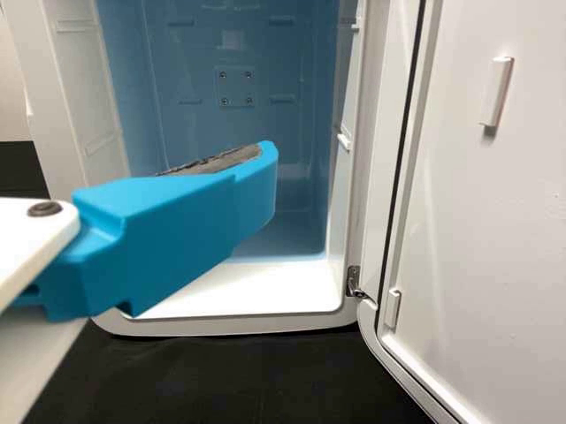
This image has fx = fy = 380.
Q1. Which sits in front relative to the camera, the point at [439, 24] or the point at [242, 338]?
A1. the point at [439, 24]

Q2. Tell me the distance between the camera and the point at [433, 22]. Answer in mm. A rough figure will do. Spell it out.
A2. two hundred fourteen millimetres

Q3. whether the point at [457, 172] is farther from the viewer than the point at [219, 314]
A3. no

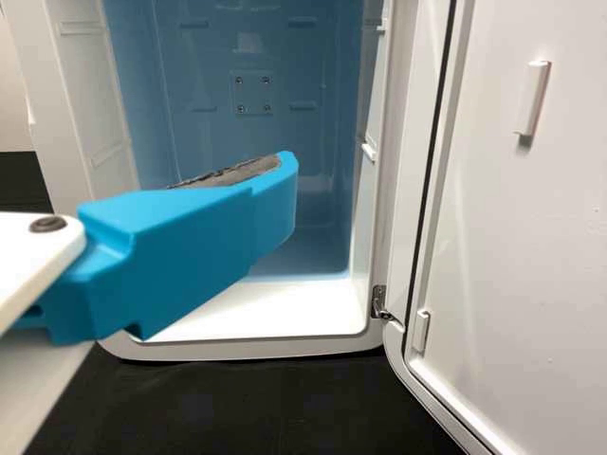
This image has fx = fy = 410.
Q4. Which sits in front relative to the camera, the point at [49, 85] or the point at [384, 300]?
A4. the point at [49, 85]

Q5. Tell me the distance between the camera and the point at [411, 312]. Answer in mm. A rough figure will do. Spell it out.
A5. three hundred three millimetres

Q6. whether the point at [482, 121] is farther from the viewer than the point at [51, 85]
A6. no

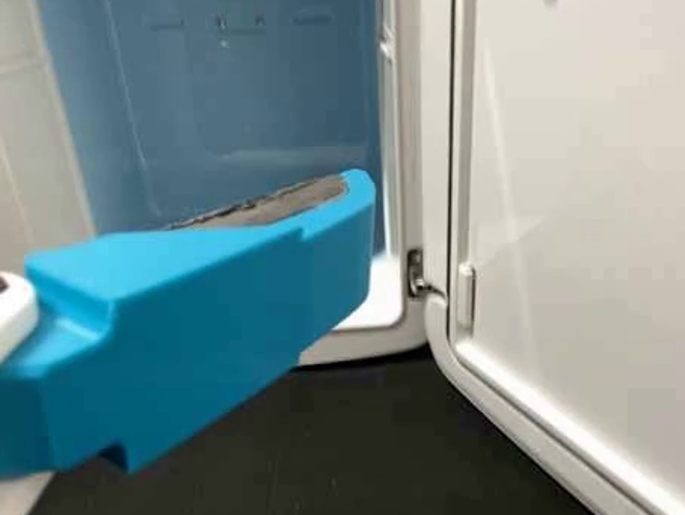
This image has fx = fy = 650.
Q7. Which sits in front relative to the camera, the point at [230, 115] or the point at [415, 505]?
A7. the point at [415, 505]

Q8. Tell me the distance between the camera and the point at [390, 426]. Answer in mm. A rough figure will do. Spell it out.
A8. three hundred fifty-three millimetres

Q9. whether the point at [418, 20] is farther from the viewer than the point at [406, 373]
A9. no

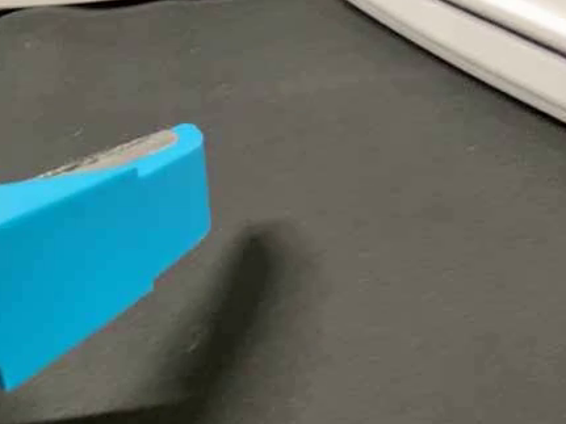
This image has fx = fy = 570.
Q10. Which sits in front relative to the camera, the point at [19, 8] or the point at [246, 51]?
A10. the point at [246, 51]

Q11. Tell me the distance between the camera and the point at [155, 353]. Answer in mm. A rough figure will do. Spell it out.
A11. one hundred fifty-nine millimetres

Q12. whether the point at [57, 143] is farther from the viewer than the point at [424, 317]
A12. yes

